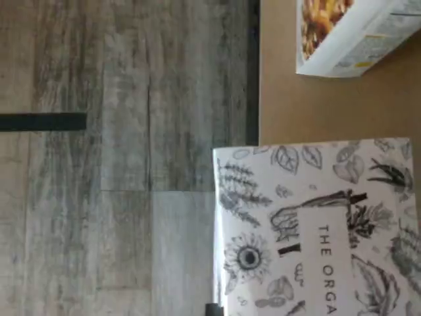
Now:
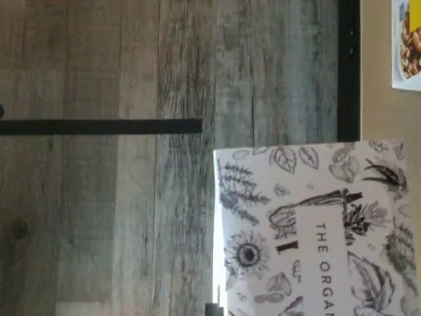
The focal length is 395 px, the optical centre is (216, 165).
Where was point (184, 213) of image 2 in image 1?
[62, 228]
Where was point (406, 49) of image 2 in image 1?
[304, 24]
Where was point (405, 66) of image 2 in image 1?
[304, 45]
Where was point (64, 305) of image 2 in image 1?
out of view
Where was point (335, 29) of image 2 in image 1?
[246, 10]
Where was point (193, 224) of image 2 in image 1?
[72, 240]
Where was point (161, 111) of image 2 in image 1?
[37, 104]
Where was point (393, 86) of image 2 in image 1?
[297, 72]
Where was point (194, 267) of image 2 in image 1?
[72, 294]
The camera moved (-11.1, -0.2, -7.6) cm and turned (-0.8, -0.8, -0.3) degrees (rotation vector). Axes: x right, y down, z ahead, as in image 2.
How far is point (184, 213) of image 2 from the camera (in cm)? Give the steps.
In image 1: (62, 228)
Lens distortion: small
Corrected for the turn = (62, 228) rotated by (0.8, 0.8, 0.3) degrees = (68, 221)
Parallax in x = 68 − 184 = -116 px
Pixels from centre = 68 − 216 = -148 px
Depth = (focal length × move right − pixels from centre × move ahead) ÷ parallax = (395 × (-11.1) − (-148) × (-7.6)) ÷ (-116) = (-4384.5 − 1124.8) ÷ (-116) = -5509.3 ÷ (-116) = 47.5 cm
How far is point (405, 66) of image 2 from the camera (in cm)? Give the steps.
In image 1: (304, 45)
Lens distortion: small
Corrected for the turn = (304, 45) rotated by (0.8, 0.8, 0.3) degrees = (311, 39)
Parallax in x = 311 − 405 = -94 px
Pixels from centre = 311 − 216 = 95 px
Depth = (focal length × move right − pixels from centre × move ahead) ÷ parallax = (395 × (-11.1) − 95 × (-7.6)) ÷ (-94) = (-4384.5 − (-722)) ÷ (-94) = -3662.5 ÷ (-94) = 39.0 cm
